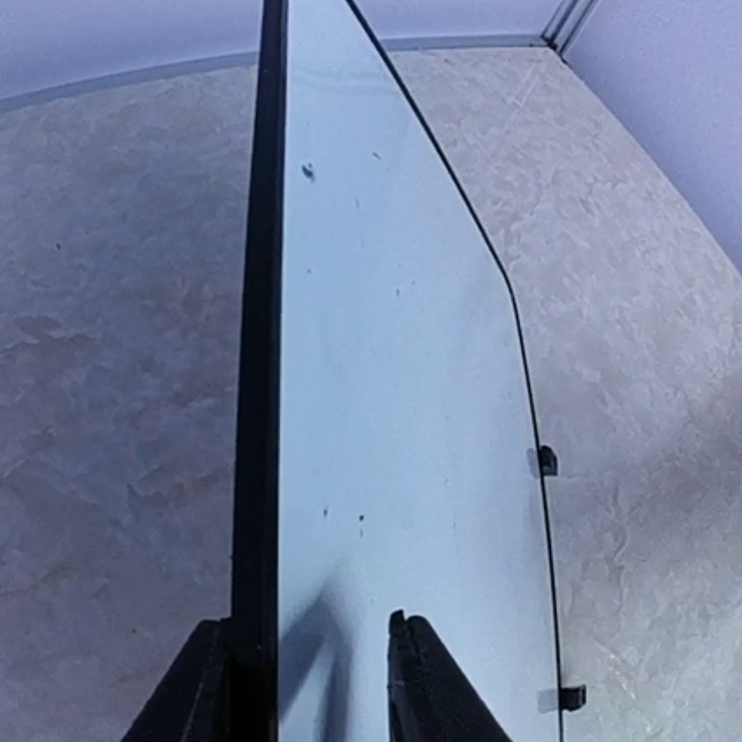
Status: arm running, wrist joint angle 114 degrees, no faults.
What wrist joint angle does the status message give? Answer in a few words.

114 degrees

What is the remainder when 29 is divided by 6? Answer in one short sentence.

The remainder is 5.

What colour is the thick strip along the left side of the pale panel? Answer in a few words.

Black

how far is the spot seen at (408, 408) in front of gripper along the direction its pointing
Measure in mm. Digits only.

83

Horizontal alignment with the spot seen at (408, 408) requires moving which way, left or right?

right

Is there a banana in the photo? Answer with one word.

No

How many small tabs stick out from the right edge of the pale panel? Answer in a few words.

Two tabs

